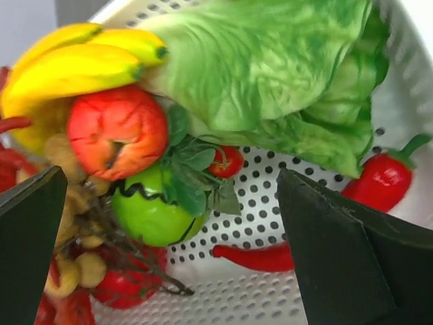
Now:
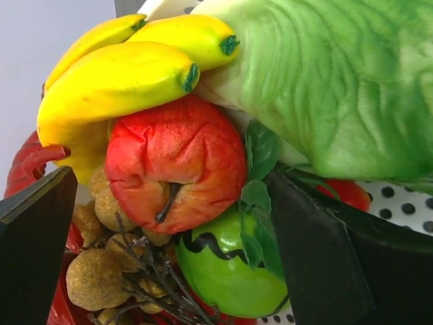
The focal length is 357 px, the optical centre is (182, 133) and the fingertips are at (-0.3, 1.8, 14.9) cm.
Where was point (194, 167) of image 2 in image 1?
[134, 131]
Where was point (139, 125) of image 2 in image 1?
[98, 101]
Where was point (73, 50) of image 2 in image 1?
[43, 44]
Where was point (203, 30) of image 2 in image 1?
[144, 41]
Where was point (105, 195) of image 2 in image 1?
[62, 154]
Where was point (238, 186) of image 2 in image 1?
[162, 147]
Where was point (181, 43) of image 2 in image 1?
[131, 48]
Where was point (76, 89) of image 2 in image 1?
[54, 72]
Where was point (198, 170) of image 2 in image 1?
[136, 133]
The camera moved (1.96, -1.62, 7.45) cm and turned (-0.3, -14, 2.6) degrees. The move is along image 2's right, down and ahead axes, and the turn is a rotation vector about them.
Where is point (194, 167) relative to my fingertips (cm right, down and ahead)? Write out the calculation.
In image 1: (134, 131)
Lens distortion: small
Without the rotation = (134, 131) rotated by (0.3, 14, -2.6) degrees = (222, 129)
Shift in y = 129 - 167 = -38 px
Pixels from centre = 129 - 133 = -4 px
Depth = (focal length * move down - pixels from centre * move ahead) / shift = (357 * (-1.62) - (-4) * 7.45) / (-38) = (-578.34 - (-29.8)) / (-38) = -548.54 / (-38) = 14.4 cm
Right of the camera = (x - centre x) * depth / focal length = (194 - 182) * 14.4 / 357 = 0.5 cm
Down from the camera = (y - centre y) * depth / focal length = (167 - 133) * 14.4 / 357 = 1.4 cm
Offset = (right, down, depth) - fingertips = (0.5, 1.4, 14.4) - (-0.3, 1.8, 14.9) = (0.8, -0.4, -0.5) cm
Between the fingers? yes
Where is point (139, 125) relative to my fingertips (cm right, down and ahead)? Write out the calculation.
In image 1: (98, 101)
Lens distortion: small
Without the rotation = (98, 101) rotated by (0.3, 14, -2.6) degrees = (185, 102)
Shift in x = 185 - 139 = 46 px
Pixels from centre = 185 - 182 = 3 px
Depth = (focal length * move right - pixels from centre * move ahead) / shift = (357 * 1.96 - 3 * 7.45) / 46 = (699.72 - 22.35) / 46 = 677.37 / 46 = 14.7 cm
Right of the camera = (x - centre x) * depth / focal length = (139 - 182) * 14.7 / 357 = -1.8 cm
Down from the camera = (y - centre y) * depth / focal length = (125 - 133) * 14.7 / 357 = -0.3 cm
Offset = (right, down, depth) - fingertips = (-1.8, -0.3, 14.7) - (-0.3, 1.8, 14.9) = (-1.5, -2.1, -0.2) cm
Between the fingers? no
